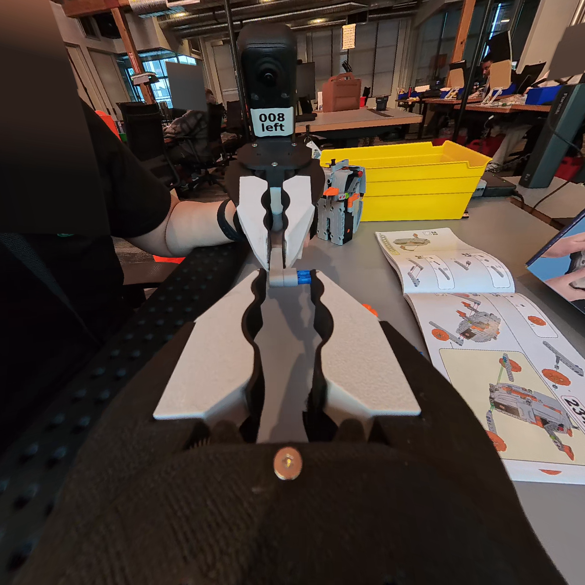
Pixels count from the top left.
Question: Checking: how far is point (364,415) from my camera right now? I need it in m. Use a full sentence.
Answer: The depth of point (364,415) is 0.064 m.

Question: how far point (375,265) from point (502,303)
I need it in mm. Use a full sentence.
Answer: The actual distance between point (375,265) and point (502,303) is close to 154 mm.

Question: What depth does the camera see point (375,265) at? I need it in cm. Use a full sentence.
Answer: In camera coordinates, point (375,265) has a depth of 36.6 cm.

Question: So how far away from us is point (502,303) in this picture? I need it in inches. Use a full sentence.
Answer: From the lens, point (502,303) is about 10.4 in away.

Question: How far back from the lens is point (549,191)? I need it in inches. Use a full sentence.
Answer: From where the picture was taken, point (549,191) is about 20.8 in away.

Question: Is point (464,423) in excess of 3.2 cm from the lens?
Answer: Yes

